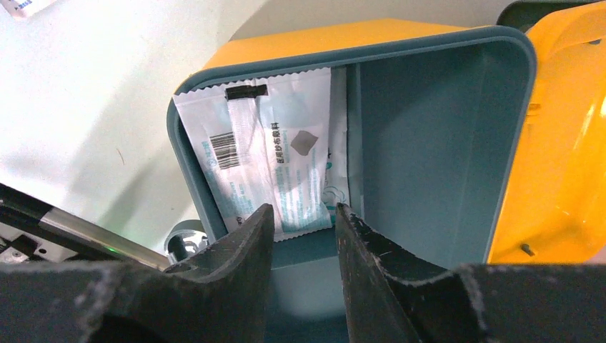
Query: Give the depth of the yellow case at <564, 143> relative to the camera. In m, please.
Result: 0.23 meters
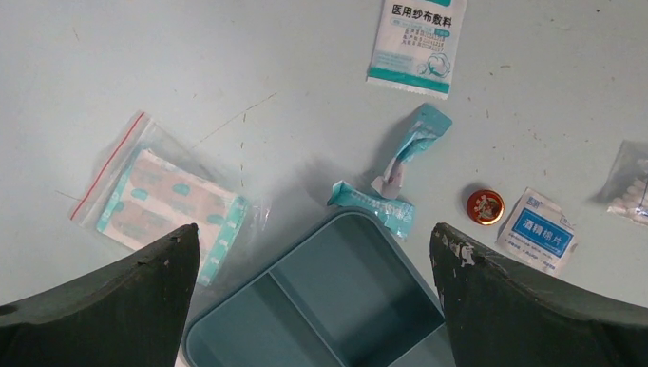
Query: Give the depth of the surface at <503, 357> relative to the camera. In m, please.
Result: 0.09 meters
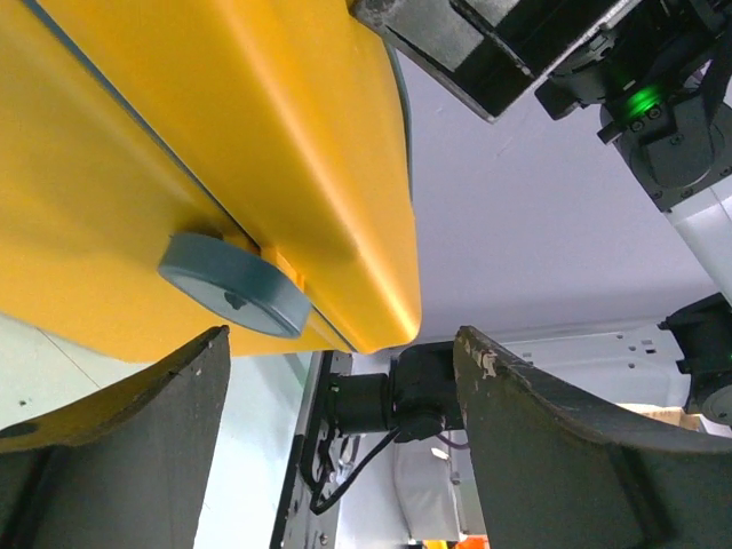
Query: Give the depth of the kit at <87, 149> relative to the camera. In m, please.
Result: 0.10 meters
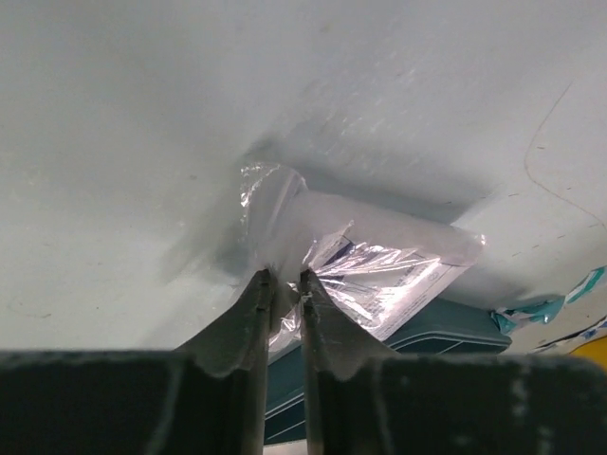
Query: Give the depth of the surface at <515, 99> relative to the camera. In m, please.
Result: 0.13 meters
